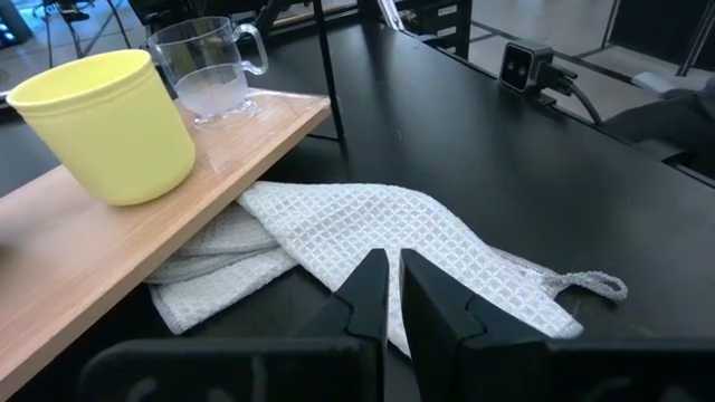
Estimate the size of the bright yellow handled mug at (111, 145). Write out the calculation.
Physical span ≈ 11.1 cm
Opposite edges: (71, 63), (140, 202)
Span in pixels = √((140 - 71)² + (202 - 63)²) = 155 px
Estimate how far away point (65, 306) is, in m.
0.211
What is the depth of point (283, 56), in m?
0.609
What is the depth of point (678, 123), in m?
0.604
